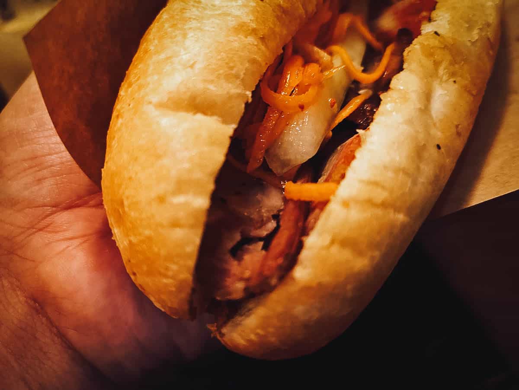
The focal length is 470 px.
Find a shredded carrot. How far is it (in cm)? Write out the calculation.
Location: (277, 109)
Edge pixels: (249, 170), (299, 56)
Apparent span = √((299 - 249)² + (170 - 56)²) = 124 px
Real span ≈ 3.0 cm
Depth = focal length × real span / apparent span = 470 × 3.0 / 124 = 11.4 cm
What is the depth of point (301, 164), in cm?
11.9
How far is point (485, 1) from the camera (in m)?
0.133
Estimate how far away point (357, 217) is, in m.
0.103
